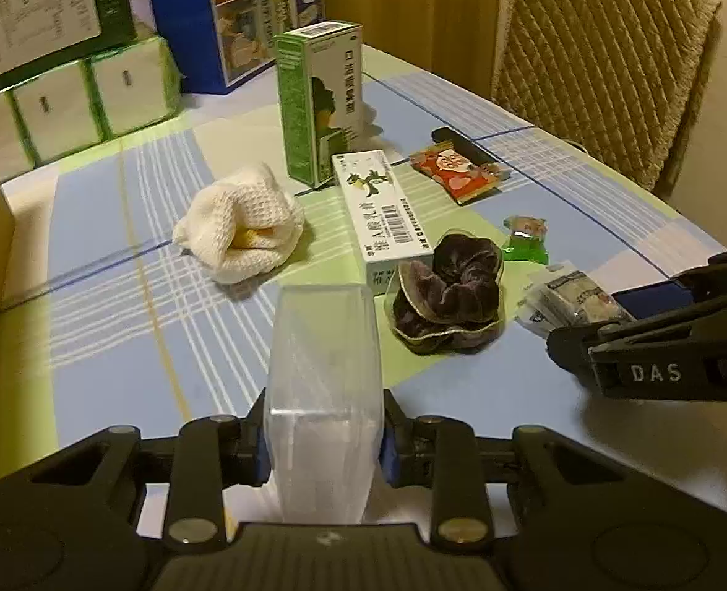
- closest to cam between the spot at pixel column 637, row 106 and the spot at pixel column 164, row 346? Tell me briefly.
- Going with the spot at pixel column 164, row 346.
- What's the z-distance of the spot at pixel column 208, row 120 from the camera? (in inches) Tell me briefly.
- I'd say 17.2 in.
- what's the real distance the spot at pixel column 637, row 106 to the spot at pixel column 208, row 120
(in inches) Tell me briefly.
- About 27.0 in apart.
